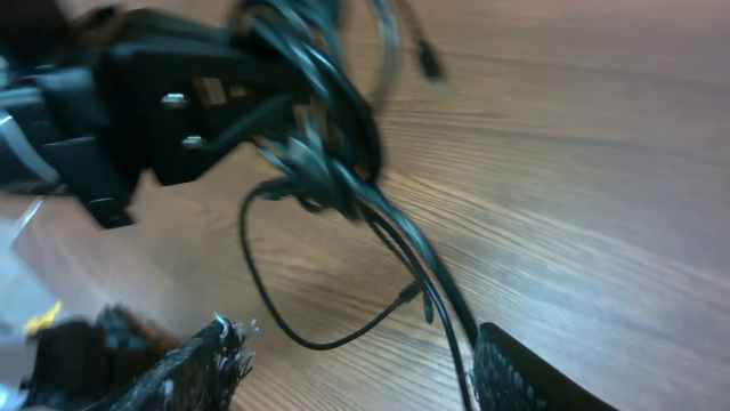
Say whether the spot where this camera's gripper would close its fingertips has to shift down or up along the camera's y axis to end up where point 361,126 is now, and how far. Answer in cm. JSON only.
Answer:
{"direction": "up", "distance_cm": 6.3}

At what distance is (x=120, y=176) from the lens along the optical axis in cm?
14.1

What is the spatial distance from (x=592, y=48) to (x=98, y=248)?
0.86m

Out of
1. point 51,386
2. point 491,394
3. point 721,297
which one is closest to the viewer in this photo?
point 491,394

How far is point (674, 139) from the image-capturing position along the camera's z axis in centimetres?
39.6

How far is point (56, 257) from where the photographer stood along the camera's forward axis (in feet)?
2.32

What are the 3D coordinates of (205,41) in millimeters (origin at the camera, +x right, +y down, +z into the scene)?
(-66, -69, 156)

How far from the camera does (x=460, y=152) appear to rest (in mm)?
484

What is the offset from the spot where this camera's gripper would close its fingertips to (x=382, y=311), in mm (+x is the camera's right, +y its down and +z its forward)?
(25, 92, 340)

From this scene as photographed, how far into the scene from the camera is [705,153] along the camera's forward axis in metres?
0.38

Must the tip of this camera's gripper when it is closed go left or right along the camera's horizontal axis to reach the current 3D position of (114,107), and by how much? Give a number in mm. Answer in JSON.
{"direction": "left", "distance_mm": 89}

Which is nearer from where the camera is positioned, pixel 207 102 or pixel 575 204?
pixel 207 102

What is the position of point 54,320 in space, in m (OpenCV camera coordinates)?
(-0.533, 0.203, 0.635)

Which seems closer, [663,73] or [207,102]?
[207,102]

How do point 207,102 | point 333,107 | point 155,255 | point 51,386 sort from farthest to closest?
point 155,255 > point 51,386 > point 207,102 > point 333,107

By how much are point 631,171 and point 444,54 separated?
0.30 metres

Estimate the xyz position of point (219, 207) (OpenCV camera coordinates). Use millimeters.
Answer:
(-232, 6, 603)

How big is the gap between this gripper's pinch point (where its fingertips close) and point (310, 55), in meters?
0.10

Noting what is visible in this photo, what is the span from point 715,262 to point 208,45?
452 mm

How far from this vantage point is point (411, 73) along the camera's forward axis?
0.57 meters

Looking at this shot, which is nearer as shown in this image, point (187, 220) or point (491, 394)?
point (491, 394)

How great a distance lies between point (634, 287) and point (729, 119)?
21.1 centimetres

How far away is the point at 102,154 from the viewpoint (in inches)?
5.21

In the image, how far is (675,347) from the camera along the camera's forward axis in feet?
1.07

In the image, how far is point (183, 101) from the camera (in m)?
0.15

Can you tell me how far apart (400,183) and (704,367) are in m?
0.34

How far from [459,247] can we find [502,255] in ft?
0.16
